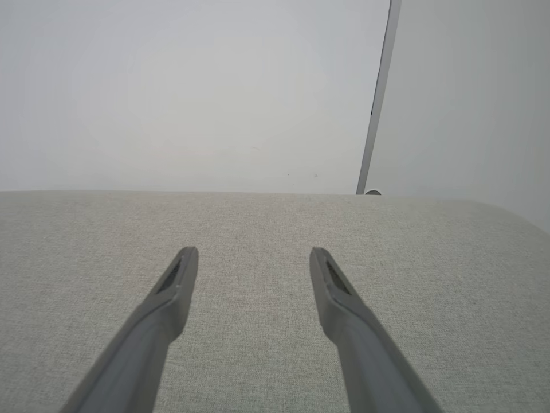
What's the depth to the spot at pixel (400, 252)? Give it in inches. 13 in
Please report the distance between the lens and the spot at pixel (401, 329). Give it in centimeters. 24 cm
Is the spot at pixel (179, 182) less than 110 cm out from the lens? Yes
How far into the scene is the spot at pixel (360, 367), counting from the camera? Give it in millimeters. 65 mm
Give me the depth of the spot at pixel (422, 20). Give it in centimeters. 53 cm
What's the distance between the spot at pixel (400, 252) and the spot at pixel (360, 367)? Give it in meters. 0.29 m
